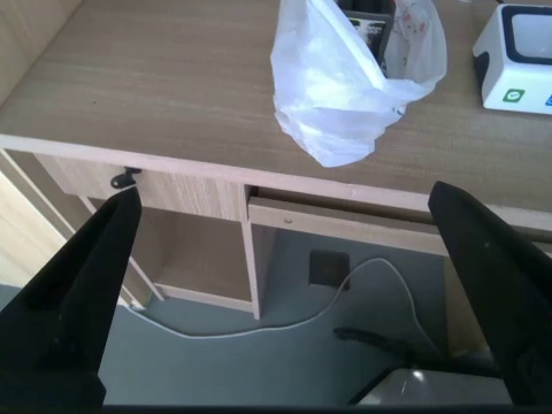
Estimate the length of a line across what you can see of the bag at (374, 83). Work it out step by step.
Physical span: about 16.9 cm
Opposite edges: (275, 83), (436, 83)
Apparent span = 436 - 275 = 161 px
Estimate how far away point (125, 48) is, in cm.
53.7
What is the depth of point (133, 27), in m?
0.566
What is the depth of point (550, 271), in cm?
8.4
